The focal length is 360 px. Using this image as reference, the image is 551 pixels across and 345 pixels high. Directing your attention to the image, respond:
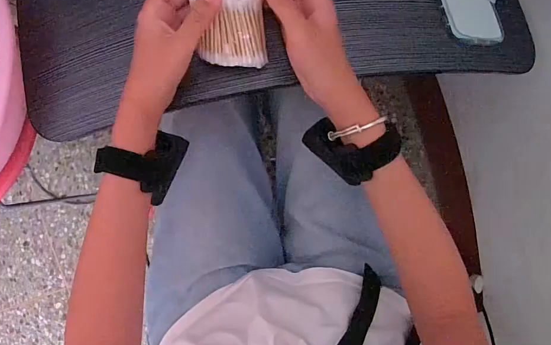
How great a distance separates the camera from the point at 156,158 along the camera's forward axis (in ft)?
0.997

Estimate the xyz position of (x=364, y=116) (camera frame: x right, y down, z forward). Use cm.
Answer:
(7.3, -4.7, 28.7)

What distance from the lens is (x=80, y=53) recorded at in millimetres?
319

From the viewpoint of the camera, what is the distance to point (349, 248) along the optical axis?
40.4cm

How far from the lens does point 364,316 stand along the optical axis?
0.339 m

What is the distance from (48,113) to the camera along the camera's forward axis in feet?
1.033

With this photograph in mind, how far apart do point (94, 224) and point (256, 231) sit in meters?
0.219

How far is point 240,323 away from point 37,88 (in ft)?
1.085

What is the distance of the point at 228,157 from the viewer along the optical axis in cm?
43.2

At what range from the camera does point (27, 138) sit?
1.227ft

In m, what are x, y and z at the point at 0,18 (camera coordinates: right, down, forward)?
(-0.257, -0.177, 0.266)

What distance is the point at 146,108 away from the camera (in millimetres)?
269

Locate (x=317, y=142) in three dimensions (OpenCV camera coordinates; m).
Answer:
(0.041, -0.030, 0.357)

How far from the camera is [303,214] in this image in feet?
1.444

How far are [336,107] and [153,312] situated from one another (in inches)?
12.81
